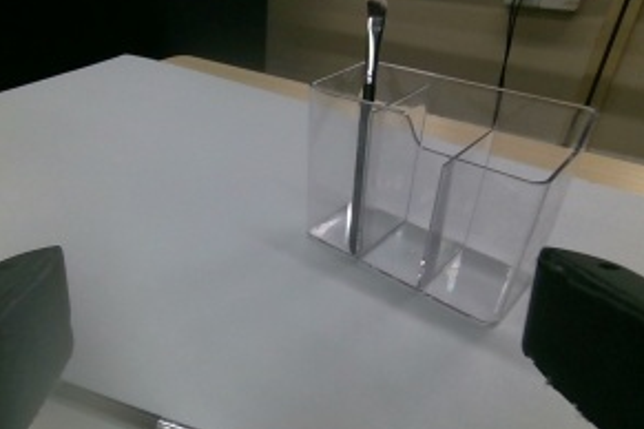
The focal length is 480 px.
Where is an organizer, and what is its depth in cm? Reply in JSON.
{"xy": [439, 173], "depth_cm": 22.6}
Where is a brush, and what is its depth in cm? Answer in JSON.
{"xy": [377, 5], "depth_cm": 28.4}
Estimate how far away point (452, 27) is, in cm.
137.6
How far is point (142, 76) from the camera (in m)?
0.606
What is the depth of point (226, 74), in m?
0.671
